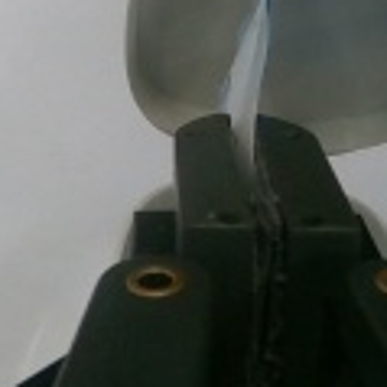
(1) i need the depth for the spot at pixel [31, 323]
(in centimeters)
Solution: 26 centimeters
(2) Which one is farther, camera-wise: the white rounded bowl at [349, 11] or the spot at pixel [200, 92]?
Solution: the spot at pixel [200, 92]
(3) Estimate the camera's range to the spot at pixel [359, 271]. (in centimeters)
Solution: 8 centimeters
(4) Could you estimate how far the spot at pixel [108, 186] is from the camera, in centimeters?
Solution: 29 centimeters
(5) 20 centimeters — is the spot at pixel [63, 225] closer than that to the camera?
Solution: no
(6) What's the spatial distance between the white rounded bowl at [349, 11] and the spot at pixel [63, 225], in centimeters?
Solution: 17 centimeters
